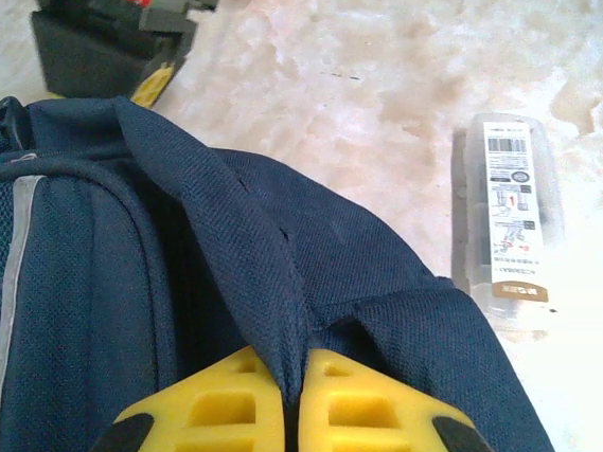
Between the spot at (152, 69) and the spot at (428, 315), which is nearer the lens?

The spot at (428, 315).

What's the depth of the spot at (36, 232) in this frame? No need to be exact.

13 cm.

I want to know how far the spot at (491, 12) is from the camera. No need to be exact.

32 cm.

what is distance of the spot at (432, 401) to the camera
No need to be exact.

7 cm.

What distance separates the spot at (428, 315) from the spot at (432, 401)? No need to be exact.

4 cm.

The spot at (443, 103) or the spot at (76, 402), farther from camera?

The spot at (443, 103).

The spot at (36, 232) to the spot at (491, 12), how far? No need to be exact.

34 cm.

